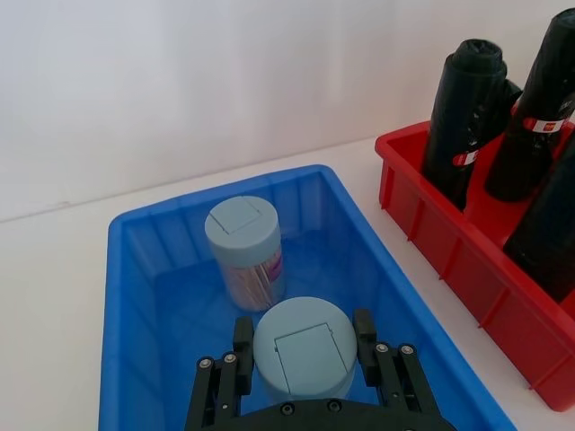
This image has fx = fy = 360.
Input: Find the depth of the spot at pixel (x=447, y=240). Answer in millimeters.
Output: 269 mm.
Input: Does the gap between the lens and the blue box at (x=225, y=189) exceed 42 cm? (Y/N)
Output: N
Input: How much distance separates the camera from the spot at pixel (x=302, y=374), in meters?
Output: It's 0.154 m away.
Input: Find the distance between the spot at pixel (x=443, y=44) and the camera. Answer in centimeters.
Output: It's roughly 39.4 cm from the lens.
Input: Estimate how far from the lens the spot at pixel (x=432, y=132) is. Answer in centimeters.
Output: Close to 26.0 cm.
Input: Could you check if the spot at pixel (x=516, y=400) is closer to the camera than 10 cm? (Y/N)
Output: N
